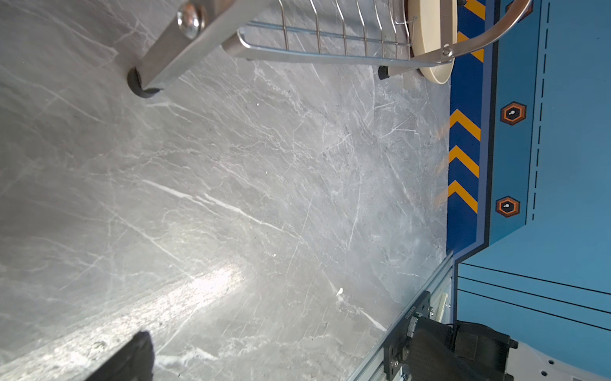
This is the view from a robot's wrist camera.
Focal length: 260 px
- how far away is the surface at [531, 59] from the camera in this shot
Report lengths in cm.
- 59.7 centimeters
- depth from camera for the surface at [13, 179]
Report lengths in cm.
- 10.8 centimeters
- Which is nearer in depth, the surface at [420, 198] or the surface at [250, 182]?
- the surface at [250, 182]
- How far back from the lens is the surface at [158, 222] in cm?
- 15.7 centimeters
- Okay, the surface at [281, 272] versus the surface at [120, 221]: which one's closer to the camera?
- the surface at [120, 221]
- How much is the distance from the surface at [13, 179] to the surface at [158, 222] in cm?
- 6.7 centimeters
